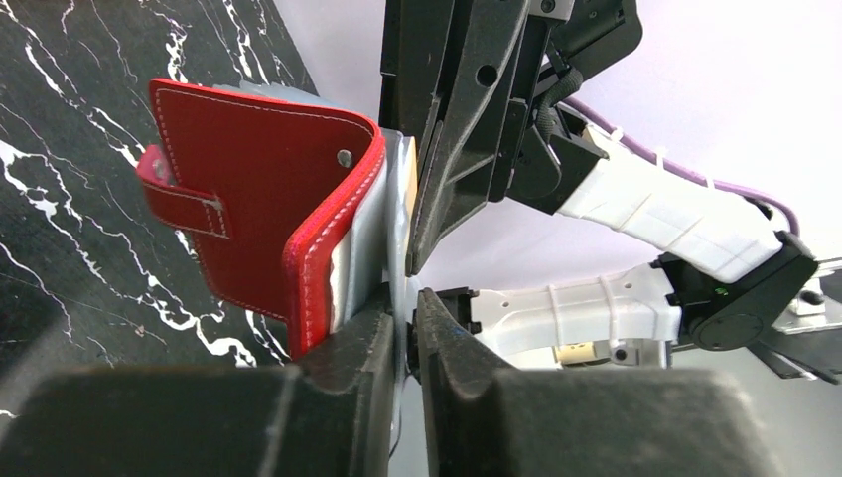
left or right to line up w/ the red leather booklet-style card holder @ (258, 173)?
left

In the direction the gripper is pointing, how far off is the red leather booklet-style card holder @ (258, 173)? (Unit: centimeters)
approx. 2.9 cm

